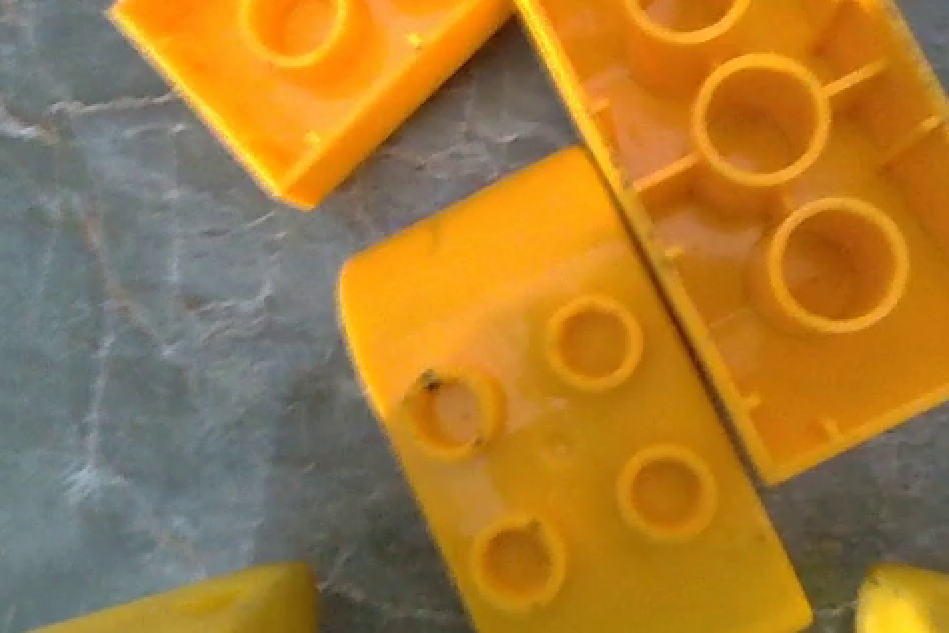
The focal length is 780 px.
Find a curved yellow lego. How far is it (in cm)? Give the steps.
Position in the image: (568, 454)
Edge pixels: (421, 515), (701, 381)
Apparent span = √((701 − 421)² + (515 − 381)²) = 310 px
True span ≈ 3.2 cm
Depth = focal length × true span ÷ apparent span = 780 × 3.2 ÷ 310 = 8.1 cm
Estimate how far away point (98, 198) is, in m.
0.105
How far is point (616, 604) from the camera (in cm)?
7.7
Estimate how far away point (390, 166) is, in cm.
10.1
